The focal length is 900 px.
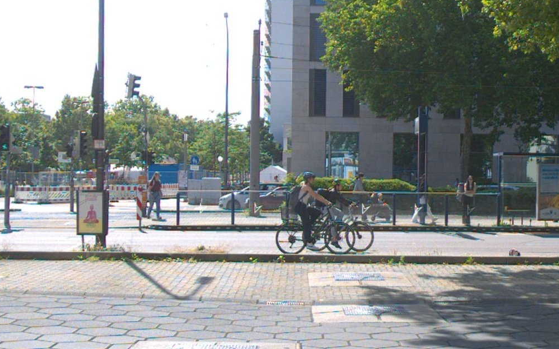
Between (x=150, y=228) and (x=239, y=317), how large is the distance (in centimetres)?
1979

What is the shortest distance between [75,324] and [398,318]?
3.63 metres

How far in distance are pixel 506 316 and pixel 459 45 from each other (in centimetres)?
4333

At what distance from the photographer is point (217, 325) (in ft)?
32.0

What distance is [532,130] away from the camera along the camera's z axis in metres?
55.6

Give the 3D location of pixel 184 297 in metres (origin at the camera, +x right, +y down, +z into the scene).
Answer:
(-1.25, 1.55, 12.08)

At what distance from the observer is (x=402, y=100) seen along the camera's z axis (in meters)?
56.6

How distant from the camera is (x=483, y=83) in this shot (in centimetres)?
5212

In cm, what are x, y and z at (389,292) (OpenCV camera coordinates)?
(157, 159, 1265)

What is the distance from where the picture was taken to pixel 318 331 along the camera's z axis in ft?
31.2

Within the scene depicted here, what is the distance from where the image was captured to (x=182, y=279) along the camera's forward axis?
540 inches

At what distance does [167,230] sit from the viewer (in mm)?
29340

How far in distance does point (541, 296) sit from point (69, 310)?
20.5 ft

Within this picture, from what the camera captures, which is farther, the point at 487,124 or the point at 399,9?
the point at 487,124

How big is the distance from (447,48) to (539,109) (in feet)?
25.6

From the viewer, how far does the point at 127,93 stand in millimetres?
47063

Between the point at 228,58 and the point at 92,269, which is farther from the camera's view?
the point at 228,58

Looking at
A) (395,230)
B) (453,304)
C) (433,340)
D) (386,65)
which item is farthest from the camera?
(386,65)

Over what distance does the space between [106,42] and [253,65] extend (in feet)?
55.9

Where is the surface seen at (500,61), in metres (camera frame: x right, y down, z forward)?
(12.29, -6.00, 49.24)

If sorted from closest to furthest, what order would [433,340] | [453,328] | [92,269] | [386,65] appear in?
[433,340], [453,328], [92,269], [386,65]

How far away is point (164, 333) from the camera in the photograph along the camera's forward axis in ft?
30.7
